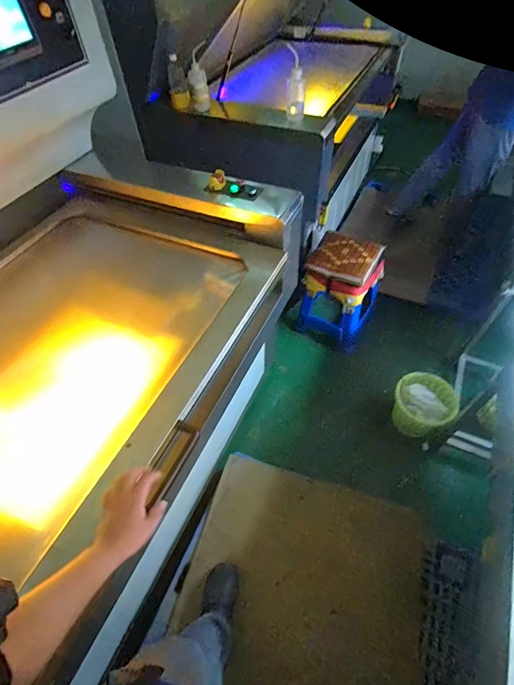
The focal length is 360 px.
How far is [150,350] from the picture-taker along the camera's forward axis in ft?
4.043

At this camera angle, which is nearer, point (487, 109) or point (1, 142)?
point (1, 142)

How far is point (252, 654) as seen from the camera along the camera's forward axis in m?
1.150

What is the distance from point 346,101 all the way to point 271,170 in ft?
1.862

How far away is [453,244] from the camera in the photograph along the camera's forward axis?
83.14 inches

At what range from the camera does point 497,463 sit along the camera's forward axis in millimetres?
983

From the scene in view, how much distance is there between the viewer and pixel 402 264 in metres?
2.430

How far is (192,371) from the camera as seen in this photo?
2.759ft

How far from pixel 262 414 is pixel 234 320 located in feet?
3.447

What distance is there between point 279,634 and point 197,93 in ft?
6.911

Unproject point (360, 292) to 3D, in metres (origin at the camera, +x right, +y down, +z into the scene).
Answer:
(0.505, -0.245, 1.733)

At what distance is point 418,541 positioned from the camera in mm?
1397

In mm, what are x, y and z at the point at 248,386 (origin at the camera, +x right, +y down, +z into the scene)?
(-39, 198, 1612)

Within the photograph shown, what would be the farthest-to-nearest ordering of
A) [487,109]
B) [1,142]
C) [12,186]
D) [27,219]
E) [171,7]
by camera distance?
[487,109] → [171,7] → [27,219] → [12,186] → [1,142]

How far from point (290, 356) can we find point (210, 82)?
1391 mm

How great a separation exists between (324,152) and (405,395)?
112.8cm

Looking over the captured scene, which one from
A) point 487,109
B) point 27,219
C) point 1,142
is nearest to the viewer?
point 1,142

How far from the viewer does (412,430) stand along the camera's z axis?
1.603 metres

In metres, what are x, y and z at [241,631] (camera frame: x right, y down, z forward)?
(-0.052, 0.960, 1.179)

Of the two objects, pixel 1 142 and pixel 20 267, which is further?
pixel 20 267

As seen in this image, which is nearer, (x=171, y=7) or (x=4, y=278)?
(x=4, y=278)

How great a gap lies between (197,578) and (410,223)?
230.1 centimetres

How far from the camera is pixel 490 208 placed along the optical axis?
6.313 ft
